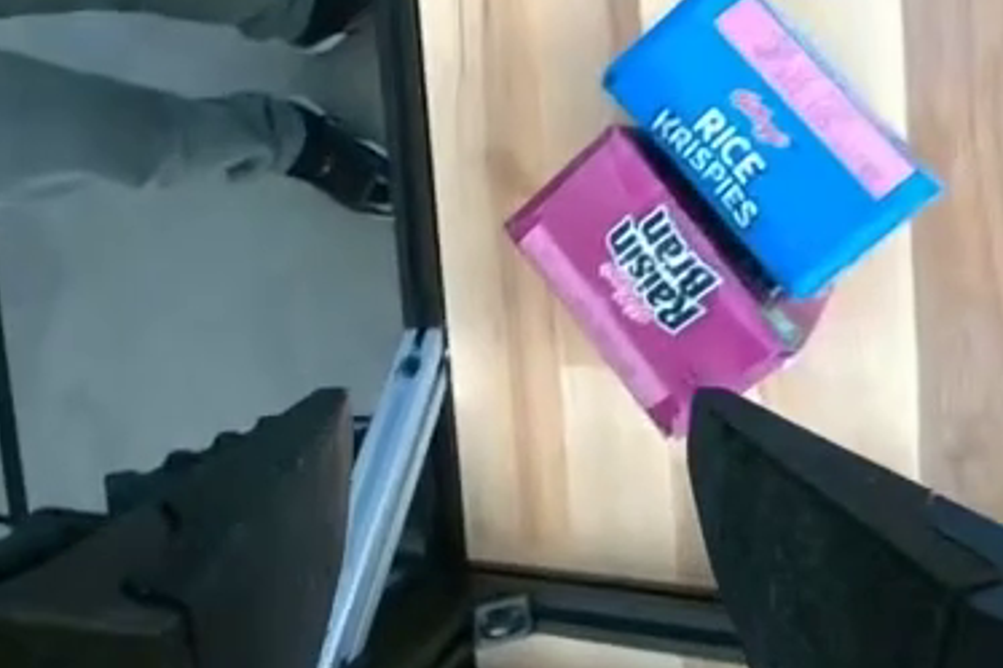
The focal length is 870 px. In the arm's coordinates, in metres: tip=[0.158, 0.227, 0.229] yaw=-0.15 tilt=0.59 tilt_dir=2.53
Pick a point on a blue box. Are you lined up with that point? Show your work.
Blue box: at (773, 127)
Going straight down, the gripper lands at: (728, 310)
Offset right in the picture ≈ 0.010 m
Offset up in the picture ≈ 0.043 m
Picture right, in the arm's axes = (cos(yaw), sin(yaw)) = (cos(-0.15), sin(-0.15)) = (0.989, -0.149)
Picture up, in the arm's axes = (-sin(yaw), cos(yaw)) = (0.149, 0.989)
Move = offset right × picture right + offset up × picture up = 0.010 × (0.989, -0.149) + 0.043 × (0.149, 0.989) = (0.016, 0.041) m
Goal = tip + move = (0.158, 0.227) + (0.016, 0.041) = (0.174, 0.268) m
Length of the move = √(0.016² + 0.041²) = 0.044 m
Lined up (within 0.02 m)? 0.044 ≥ 0.02, so no
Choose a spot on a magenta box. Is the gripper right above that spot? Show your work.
Magenta box: at (647, 277)
Going straight down, the gripper lands at: (728, 310)
Offset right in the picture ≈ -0.019 m
Offset up in the picture ≈ 0.007 m
Picture right, in the arm's axes = (cos(yaw), sin(yaw)) = (cos(-0.15), sin(-0.15)) = (0.989, -0.149)
Picture up, in the arm's axes = (-sin(yaw), cos(yaw)) = (0.149, 0.989)
Move = offset right × picture right + offset up × picture up = -0.019 × (0.989, -0.149) + 0.007 × (0.149, 0.989) = (-0.018, 0.010) m
Goal = tip + move = (0.158, 0.227) + (-0.018, 0.010) = (0.140, 0.237) m
Length of the move = √((-0.018)² + 0.010²) = 0.021 m
Lined up (within 0.02 m)? 0.021 ≥ 0.02, so no
